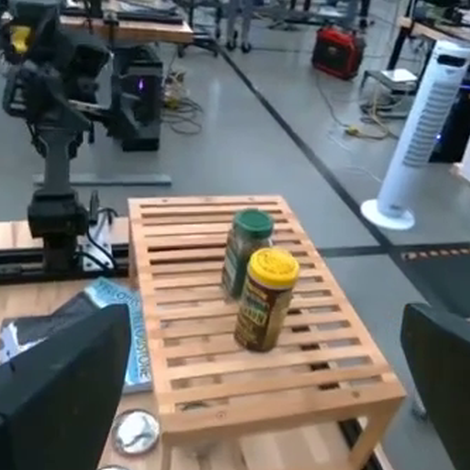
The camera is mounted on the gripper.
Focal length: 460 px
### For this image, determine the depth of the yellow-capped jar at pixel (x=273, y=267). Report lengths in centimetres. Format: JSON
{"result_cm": 43.8}

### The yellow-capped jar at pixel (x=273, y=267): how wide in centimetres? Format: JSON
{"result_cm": 4.7}

